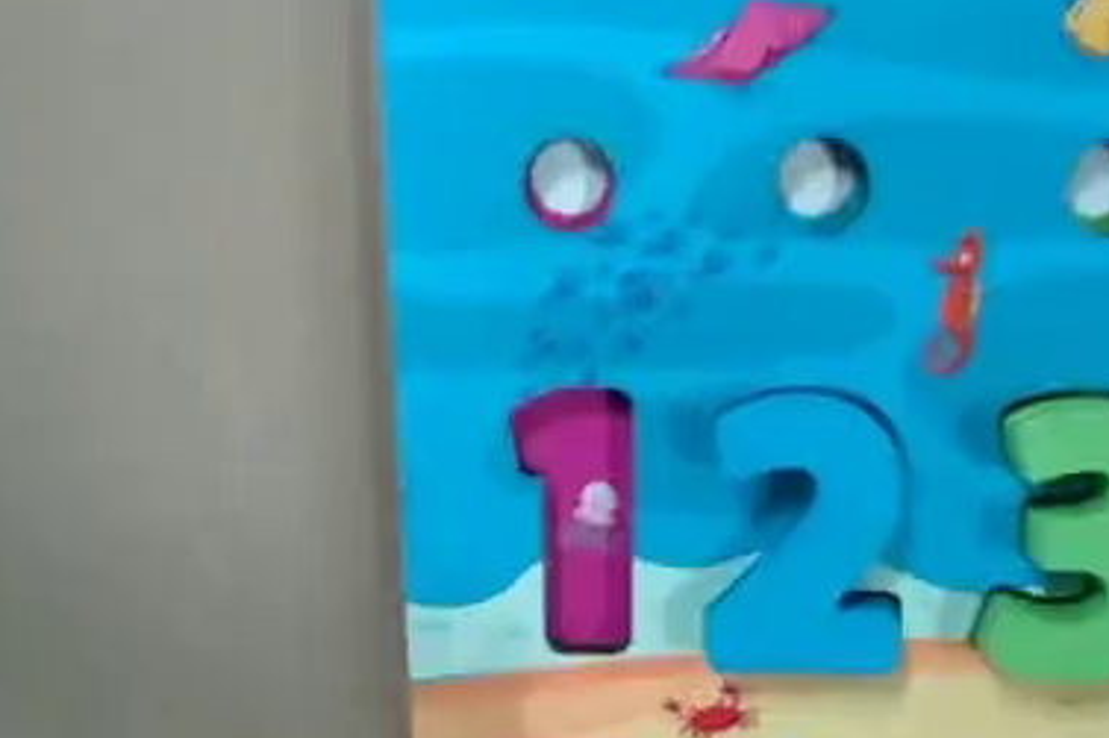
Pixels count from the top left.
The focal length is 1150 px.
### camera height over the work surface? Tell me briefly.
The camera is 6.3 in above the work surface.

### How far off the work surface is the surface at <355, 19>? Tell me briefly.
The surface at <355, 19> is 0.0 in above the work surface.

